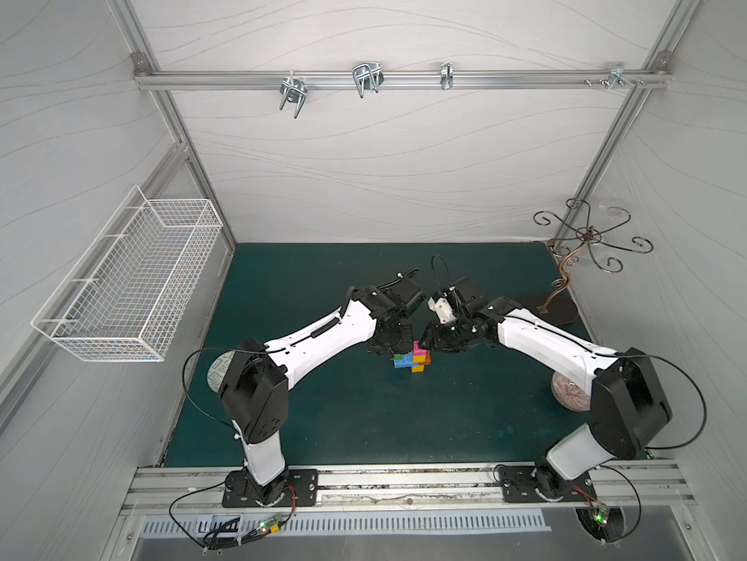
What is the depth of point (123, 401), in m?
0.724
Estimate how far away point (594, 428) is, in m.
0.488
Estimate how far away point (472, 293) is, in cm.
69.6
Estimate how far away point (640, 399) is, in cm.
47.8
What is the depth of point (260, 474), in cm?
60.2
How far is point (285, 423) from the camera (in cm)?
50.0
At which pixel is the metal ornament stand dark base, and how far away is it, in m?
(558, 304), 1.019 m
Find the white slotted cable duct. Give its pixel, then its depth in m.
(154, 524), 0.711 m
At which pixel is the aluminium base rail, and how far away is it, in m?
(161, 485), 0.783 m
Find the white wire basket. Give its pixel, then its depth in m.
(121, 298), 0.691 m
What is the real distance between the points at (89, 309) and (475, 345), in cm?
74.5
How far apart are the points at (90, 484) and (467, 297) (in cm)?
81.1
